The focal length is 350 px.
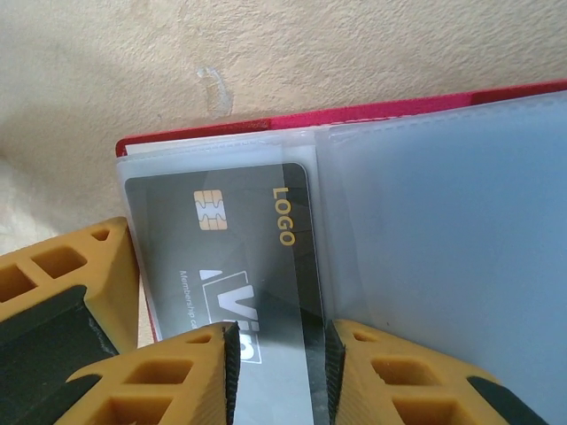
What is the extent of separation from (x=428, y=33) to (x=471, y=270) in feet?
0.155

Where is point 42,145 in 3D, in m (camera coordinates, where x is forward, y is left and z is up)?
(0.137, 0.095, 0.026)

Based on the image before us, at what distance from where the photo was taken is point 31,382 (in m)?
0.073

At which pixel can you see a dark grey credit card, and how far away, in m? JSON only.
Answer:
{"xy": [221, 230], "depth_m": 0.091}

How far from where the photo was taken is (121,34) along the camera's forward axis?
0.103 m

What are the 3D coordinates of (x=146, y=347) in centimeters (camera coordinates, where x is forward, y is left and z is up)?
(7.4, 2.9, -2.9)

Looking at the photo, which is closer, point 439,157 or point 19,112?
point 439,157

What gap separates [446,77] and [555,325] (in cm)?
5.2

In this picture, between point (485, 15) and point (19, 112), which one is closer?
point (485, 15)

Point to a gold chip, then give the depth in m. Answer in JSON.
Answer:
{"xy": [210, 211], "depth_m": 0.091}

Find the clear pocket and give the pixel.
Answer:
(443, 248)

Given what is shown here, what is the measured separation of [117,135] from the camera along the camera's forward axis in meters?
0.116

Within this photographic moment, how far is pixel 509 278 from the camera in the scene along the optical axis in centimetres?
6.6

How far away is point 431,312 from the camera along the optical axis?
0.075 m

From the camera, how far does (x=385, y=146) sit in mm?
70

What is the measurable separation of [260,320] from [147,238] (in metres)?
0.041

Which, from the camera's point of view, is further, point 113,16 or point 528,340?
point 113,16

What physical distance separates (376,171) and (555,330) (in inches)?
1.79

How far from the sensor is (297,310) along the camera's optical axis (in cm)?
9.0

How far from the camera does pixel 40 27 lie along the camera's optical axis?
119 millimetres
